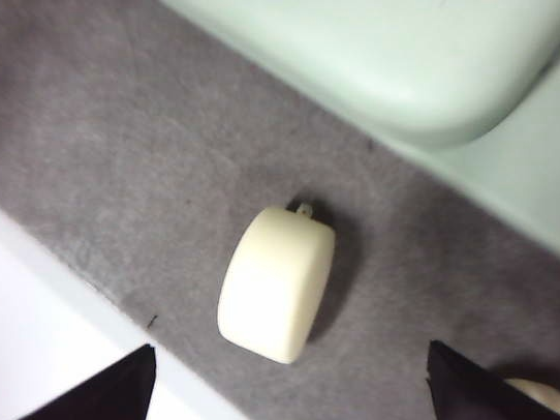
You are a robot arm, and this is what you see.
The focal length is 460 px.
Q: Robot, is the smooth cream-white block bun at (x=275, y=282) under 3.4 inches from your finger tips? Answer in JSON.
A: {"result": true}
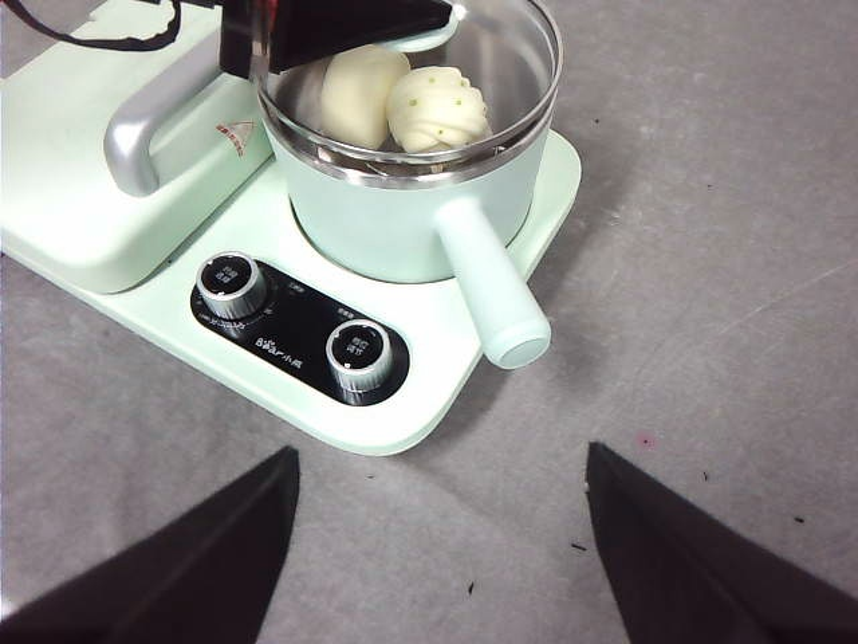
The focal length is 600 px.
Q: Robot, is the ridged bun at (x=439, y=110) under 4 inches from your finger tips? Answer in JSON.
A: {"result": false}
